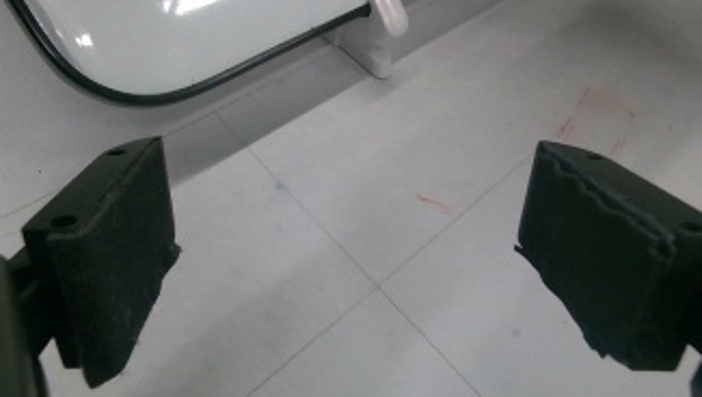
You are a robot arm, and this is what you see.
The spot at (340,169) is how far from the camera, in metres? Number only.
0.179

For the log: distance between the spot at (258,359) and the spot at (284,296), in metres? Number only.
0.021

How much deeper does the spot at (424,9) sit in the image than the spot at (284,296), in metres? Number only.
0.097

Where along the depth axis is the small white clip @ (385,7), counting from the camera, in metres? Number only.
0.184

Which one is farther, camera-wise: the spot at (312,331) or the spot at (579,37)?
spot at (579,37)

